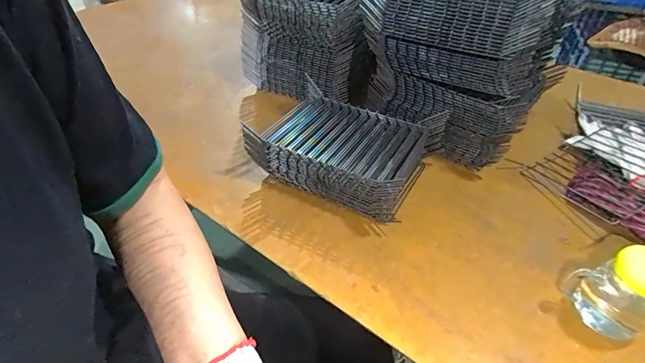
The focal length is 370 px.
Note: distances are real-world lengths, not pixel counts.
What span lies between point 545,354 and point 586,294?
0.12 metres

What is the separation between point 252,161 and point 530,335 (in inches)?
20.37

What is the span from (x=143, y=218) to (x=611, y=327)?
573 mm

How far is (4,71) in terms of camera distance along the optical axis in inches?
7.10

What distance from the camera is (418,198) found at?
0.67m

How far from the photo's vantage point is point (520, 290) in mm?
529

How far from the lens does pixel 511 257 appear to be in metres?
0.57

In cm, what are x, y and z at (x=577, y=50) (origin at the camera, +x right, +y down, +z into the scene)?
(152.6, -78.6, 223.3)

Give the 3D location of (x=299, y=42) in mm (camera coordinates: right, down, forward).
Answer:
(-54, -326, 873)

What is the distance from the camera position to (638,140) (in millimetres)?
709

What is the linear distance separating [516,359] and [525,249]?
18.5cm

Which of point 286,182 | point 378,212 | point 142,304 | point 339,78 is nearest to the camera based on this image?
point 142,304

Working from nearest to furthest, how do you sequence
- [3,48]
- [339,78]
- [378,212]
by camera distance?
[3,48]
[378,212]
[339,78]

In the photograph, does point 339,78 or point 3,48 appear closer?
point 3,48

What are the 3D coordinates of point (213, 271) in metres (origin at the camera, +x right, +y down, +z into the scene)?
(-0.087, 0.072, 0.298)

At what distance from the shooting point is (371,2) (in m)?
0.68

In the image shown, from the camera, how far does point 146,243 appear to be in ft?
0.96

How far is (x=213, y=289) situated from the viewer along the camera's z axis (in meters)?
0.28

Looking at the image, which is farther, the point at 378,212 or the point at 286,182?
the point at 286,182

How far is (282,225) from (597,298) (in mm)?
460

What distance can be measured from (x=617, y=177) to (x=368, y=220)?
448 millimetres

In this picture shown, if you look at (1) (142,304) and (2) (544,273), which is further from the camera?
(2) (544,273)

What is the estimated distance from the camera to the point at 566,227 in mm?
621
